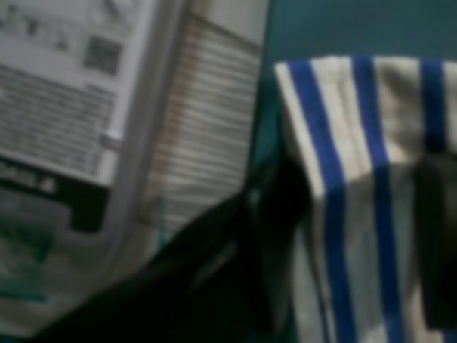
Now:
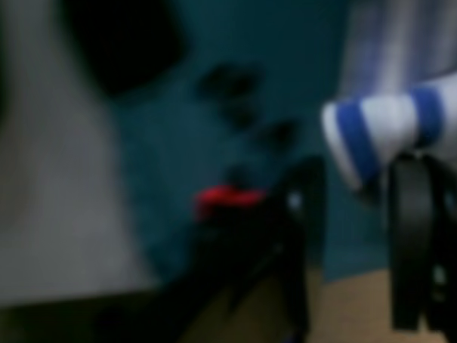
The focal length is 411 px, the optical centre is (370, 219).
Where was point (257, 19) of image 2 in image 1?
out of view
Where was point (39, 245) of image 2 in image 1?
out of view
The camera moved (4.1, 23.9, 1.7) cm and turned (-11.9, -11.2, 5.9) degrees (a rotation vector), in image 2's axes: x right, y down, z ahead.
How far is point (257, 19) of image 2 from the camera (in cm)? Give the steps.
Same point in image 1: out of view, so can't triangulate
Depth by eye ~ 17.1 cm
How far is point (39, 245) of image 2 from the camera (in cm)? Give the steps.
Same point in image 1: out of view, so can't triangulate
Depth by eye ~ 23.3 cm
